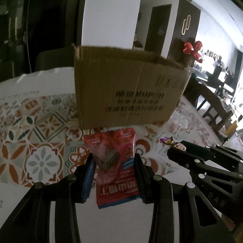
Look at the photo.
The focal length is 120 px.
How far apart are the red snack packet at <115, 164> and the patterned tablecloth at <22, 142> in real space, point to point? Answer: ~22.6 cm
Of the spot at <142, 116> and the red balloon decoration at <193, 49>, which is a longer way from the camera? Answer: the red balloon decoration at <193, 49>
What's the z-distance of the patterned tablecloth at <22, 142> from the camera? Answer: ~17.9 cm
Could you estimate how far the candy at <173, 145> is from the camera? Answer: ~14.9 cm
Work out whether the spot at <114, 158> or the brown cardboard box at <127, 86> is the more distant one. Answer: the brown cardboard box at <127, 86>
The red snack packet at <115, 164> is how far from the camera? Answer: ~10.0 cm
